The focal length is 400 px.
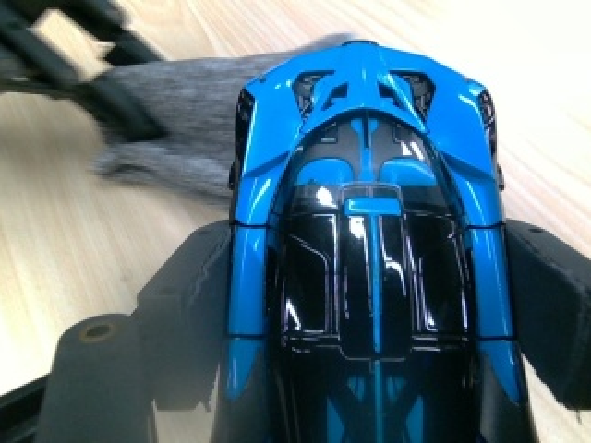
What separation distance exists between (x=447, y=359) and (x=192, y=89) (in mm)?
167

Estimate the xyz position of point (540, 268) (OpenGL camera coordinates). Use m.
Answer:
(0.044, -0.009, -0.069)

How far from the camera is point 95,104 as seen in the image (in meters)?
0.186

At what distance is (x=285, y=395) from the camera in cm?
7.6

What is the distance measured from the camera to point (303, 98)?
94mm

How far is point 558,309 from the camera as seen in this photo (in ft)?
0.211

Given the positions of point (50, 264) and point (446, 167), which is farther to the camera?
point (50, 264)

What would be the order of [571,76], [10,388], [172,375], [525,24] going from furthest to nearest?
[525,24] → [571,76] → [10,388] → [172,375]

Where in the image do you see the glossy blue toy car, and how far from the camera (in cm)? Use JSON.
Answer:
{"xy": [366, 229], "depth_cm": 7.8}

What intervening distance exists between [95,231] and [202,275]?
16.3 cm

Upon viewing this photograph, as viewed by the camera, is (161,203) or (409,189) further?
(161,203)

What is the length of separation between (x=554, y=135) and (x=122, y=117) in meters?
0.229

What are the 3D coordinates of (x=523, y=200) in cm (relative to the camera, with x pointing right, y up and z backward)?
(11.8, 1.1, -19.8)

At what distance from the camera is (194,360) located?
6.7 centimetres

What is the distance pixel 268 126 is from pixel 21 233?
182 millimetres

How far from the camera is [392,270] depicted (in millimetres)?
76

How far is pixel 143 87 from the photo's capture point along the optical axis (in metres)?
0.193

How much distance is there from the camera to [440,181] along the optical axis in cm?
8.1
